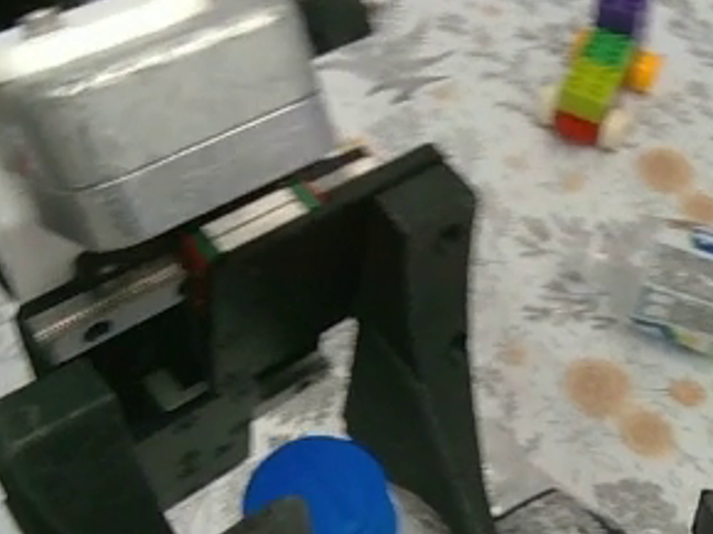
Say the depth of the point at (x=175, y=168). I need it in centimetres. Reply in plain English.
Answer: Along the camera's viewing axis, the point at (x=175, y=168) is 14.2 cm out.
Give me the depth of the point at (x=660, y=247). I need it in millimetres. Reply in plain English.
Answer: From the lens, the point at (x=660, y=247) is about 525 mm away.
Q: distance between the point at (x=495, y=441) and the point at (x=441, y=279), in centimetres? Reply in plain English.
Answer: A straight line from the point at (x=495, y=441) to the point at (x=441, y=279) would be 33.8 cm long.
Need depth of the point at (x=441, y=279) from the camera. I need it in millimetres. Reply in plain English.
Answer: From where the picture was taken, the point at (x=441, y=279) is about 217 mm away.
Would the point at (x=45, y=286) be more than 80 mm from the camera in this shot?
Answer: yes
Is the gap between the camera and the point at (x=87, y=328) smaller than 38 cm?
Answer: yes
